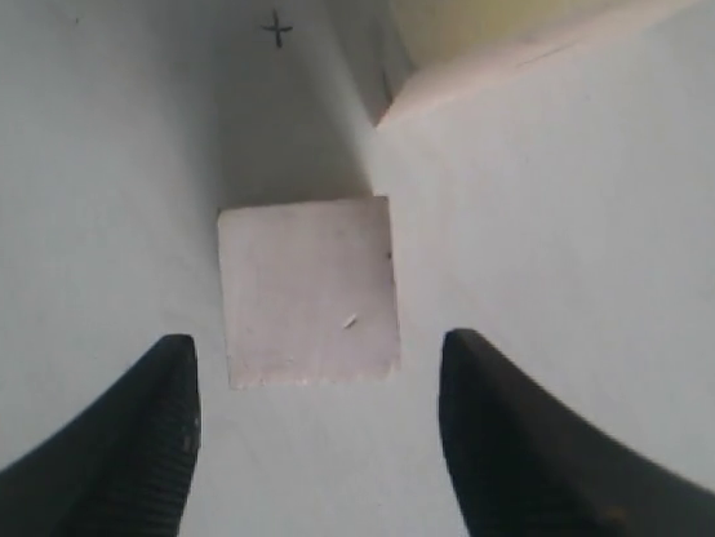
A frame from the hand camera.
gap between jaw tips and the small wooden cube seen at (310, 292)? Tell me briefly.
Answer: Measured from the fingertips, the small wooden cube seen at (310, 292) is 1.0in away.
